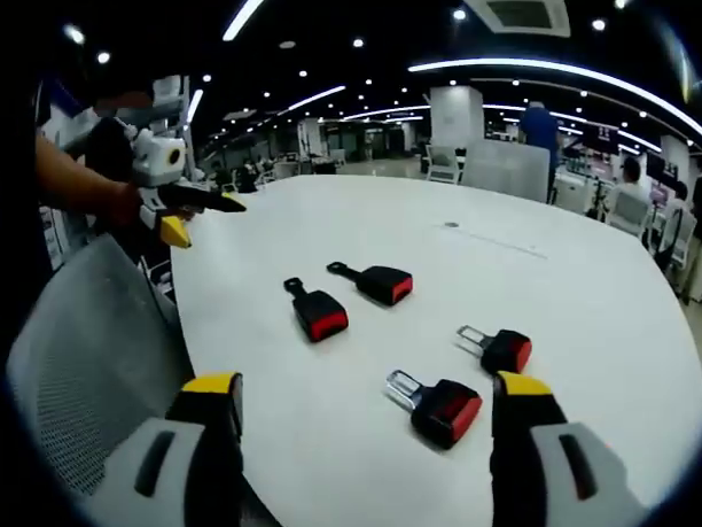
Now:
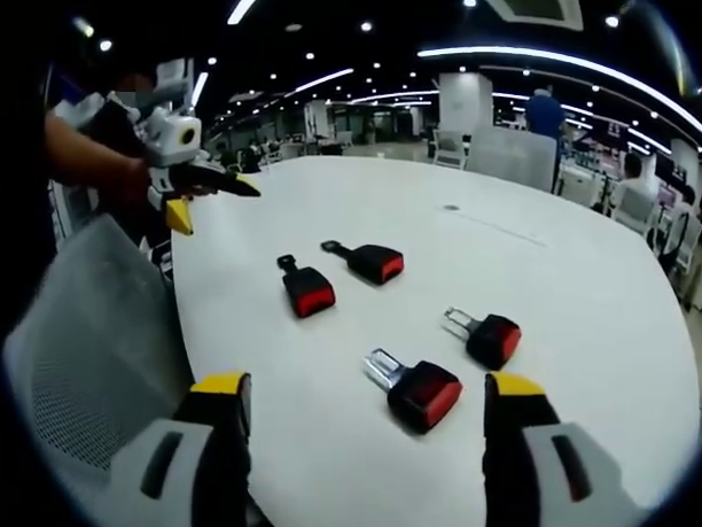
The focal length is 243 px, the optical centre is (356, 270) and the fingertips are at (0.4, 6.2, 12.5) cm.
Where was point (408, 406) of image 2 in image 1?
[433, 424]
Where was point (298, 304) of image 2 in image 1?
[311, 329]
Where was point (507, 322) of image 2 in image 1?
[518, 335]
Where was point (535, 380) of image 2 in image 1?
[542, 381]
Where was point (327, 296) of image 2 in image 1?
[340, 320]
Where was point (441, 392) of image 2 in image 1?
[464, 408]
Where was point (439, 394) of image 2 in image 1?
[463, 410]
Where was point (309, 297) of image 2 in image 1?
[322, 322]
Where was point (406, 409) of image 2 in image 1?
[431, 427]
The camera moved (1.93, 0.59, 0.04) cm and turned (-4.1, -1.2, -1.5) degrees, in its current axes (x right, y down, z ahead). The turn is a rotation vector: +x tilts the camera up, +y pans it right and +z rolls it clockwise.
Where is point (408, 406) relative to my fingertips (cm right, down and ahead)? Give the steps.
Same point in image 1: (433, 424)
Lens distortion: too large to triangulate
Estimated depth ≈ 15.2 cm
Right of the camera ≈ 3.7 cm
Down from the camera ≈ 9.8 cm
Offset = (right, down, depth) - fingertips = (3.7, 9.8, 15.2) - (0.4, 6.2, 12.5) = (3.3, 3.6, 2.7) cm
Between the fingers? no
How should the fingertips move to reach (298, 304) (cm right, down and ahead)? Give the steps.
Same point in image 1: (311, 329)
Lens distortion: small
Corrected for the turn = (311, 329) rotated by (4.1, 1.2, 1.5) degrees = (316, 310)
Disparity in x = 316 - 298 = 18 px
Pixels from centre = 316 - 356 = -40 px
Depth = (focal length * move right - pixels from centre * move ahead) / disparity = (243 * 1.93 - (-40) * 0.04) / 18 = (468.99 - (-1.6)) / 18 = 470.59 / 18 = 26.1 cm
Right of the camera ≈ -6.4 cm
Down from the camera ≈ 3.8 cm
Offset = (right, down, depth) - fingertips = (-6.4, 3.8, 26.1) - (0.4, 6.2, 12.5) = (-6.8, -2.4, 13.6) cm
Between the fingers? no
